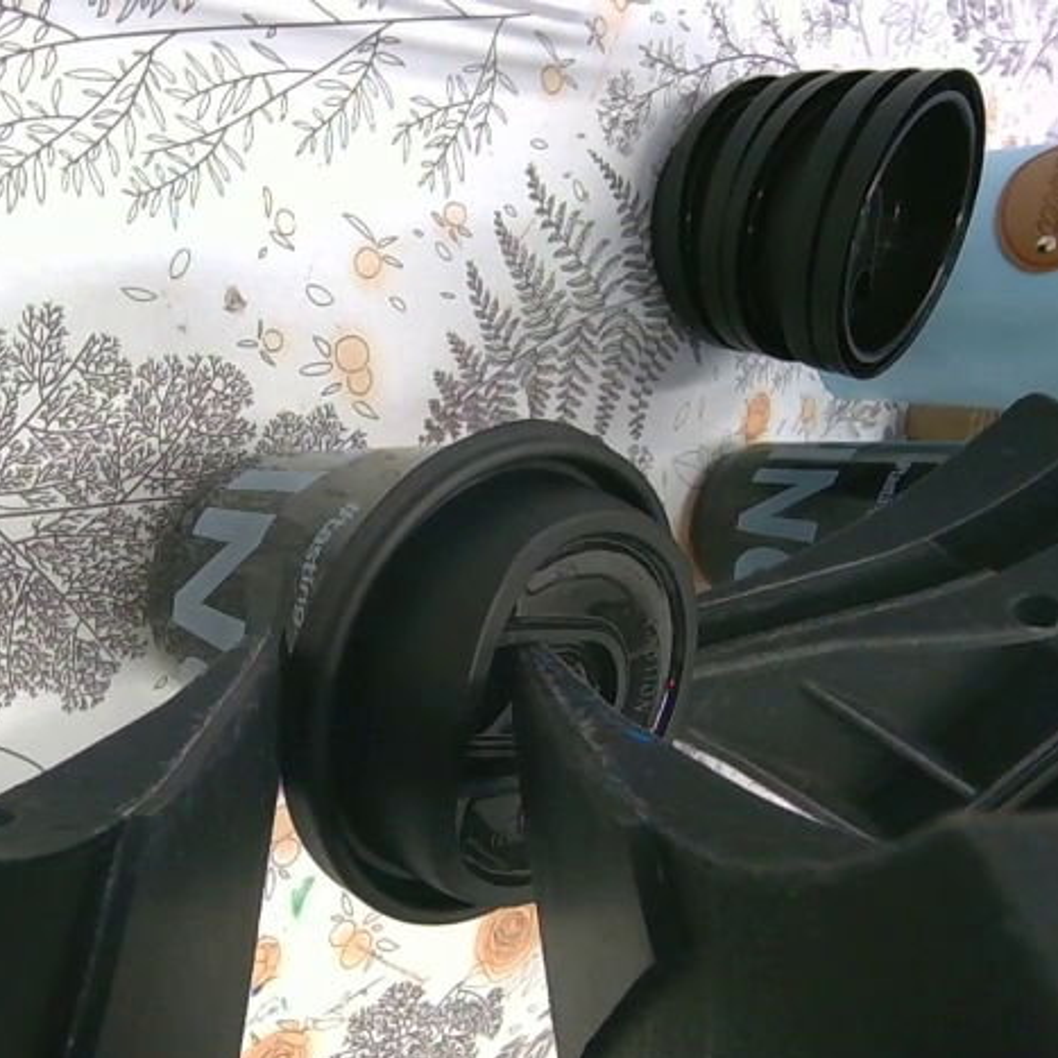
To grasp the ringed lid at pixel 818,216, what opening width is needed? About 10 cm.
In this image, which is closer: the ringed lid at pixel 818,216 or the black lid at pixel 445,683? The black lid.
